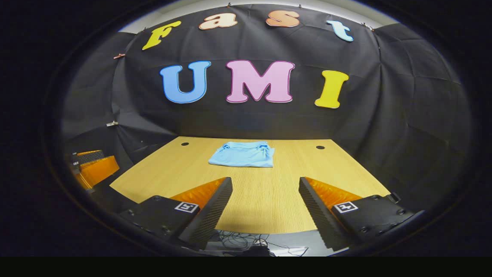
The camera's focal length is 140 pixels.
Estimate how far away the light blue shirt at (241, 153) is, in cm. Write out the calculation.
Real size ≈ 17.4 cm
Opposite edges: (214, 153), (273, 154)
Size in the image = √((273 - 214)² + (154 - 153)²) = 59 px
Distance = focal length × real size / size in the image = 140 × 17.4 / 59 = 41.3 cm
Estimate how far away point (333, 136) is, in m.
0.504
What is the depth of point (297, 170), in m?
0.328
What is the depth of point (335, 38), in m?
0.329
